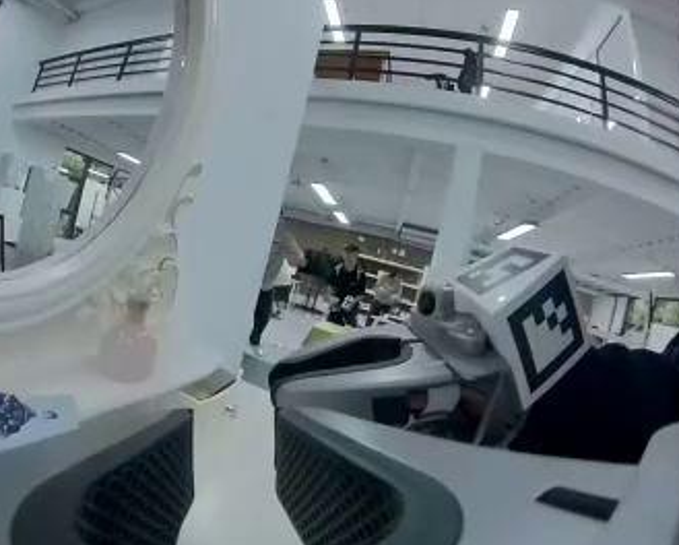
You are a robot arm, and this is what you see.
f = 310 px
Verify: pixel [213, 393] has smaller depth from the camera than pixel [488, 436]. Yes or no?

No

which one closer to camera, pixel [89, 23] or pixel [232, 215]?

Pixel [232, 215]

In terms of distance to the camera, which is greater: pixel [356, 3] or pixel [405, 252]?

Pixel [405, 252]

Does pixel [256, 89] sit beyond the 1m mark from the camera? Yes or no?

No

Could you work out the distance between pixel [213, 393] and pixel [405, 252]? Answer in metres. No need to be exact.

5.22m

